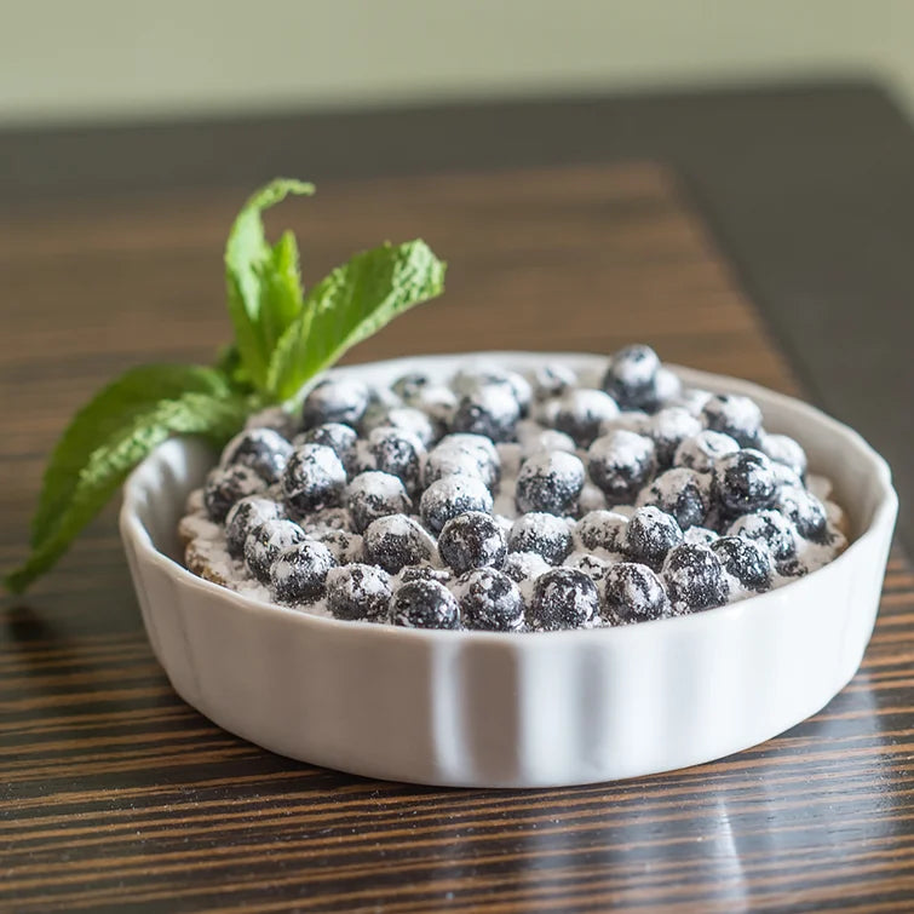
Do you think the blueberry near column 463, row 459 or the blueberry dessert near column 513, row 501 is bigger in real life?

blueberry dessert

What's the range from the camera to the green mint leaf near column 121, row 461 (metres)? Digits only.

0.434

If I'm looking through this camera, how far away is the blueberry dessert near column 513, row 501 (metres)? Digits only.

0.412

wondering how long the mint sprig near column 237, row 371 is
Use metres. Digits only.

0.105

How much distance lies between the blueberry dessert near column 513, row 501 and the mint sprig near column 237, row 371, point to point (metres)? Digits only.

0.082

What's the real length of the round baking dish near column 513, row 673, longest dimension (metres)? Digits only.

0.119

